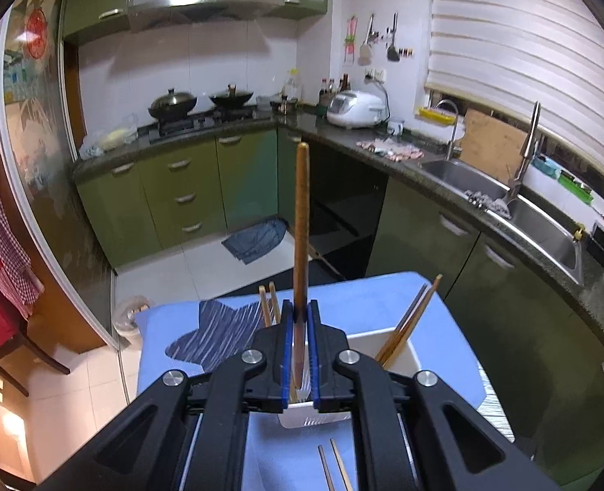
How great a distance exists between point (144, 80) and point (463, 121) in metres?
2.027

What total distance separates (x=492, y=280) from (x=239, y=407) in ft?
2.761

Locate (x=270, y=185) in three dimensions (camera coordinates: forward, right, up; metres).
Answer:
(1.722, -0.223, 0.421)

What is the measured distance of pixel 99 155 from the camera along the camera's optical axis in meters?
1.072

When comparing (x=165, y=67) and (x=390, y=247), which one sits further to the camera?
(x=165, y=67)

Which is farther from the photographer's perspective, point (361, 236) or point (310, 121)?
point (310, 121)

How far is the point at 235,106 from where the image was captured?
4.731 ft

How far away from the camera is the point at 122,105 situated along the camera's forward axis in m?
1.226

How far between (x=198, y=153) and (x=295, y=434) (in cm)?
142.6

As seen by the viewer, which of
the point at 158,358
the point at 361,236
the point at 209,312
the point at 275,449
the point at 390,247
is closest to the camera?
the point at 275,449

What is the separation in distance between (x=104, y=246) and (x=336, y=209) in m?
1.450

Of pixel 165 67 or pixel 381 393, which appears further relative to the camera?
pixel 165 67

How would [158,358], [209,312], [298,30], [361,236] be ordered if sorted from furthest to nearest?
[298,30] > [361,236] > [209,312] > [158,358]

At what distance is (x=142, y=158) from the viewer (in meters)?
1.126

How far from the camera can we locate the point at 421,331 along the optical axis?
0.417 meters

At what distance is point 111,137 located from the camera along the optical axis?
110.7 cm

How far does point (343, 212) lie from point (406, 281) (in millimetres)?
741

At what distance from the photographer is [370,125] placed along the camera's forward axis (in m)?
1.303

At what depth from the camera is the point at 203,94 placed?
60.55 inches

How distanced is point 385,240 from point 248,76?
1642 mm

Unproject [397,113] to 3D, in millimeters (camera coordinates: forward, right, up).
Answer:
(1299, 586, 805)

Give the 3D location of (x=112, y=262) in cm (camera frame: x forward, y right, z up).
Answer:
(133.4, -127.0, -11.1)

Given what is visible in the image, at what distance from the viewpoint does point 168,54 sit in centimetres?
119.8
